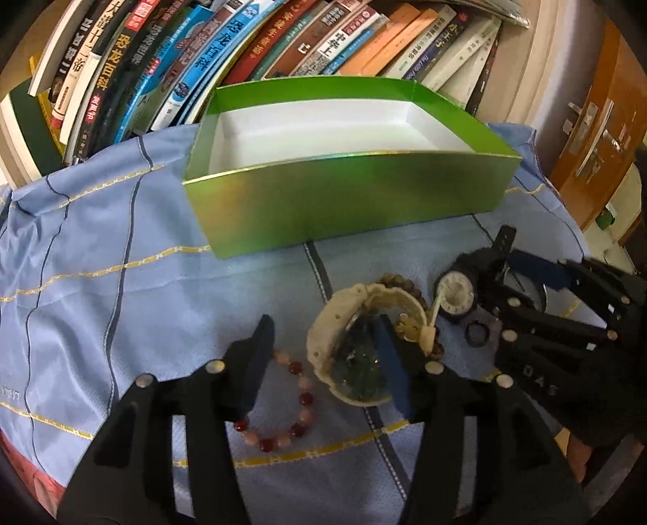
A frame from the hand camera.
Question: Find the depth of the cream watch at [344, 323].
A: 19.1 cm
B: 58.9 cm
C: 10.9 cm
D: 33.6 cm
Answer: C

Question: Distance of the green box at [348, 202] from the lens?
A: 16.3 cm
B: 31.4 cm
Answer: A

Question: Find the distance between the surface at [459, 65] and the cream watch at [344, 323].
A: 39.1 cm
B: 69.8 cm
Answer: A

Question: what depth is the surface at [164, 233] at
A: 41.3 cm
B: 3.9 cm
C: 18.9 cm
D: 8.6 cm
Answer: C

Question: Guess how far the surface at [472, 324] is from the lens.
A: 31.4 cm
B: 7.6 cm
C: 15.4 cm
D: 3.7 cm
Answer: C

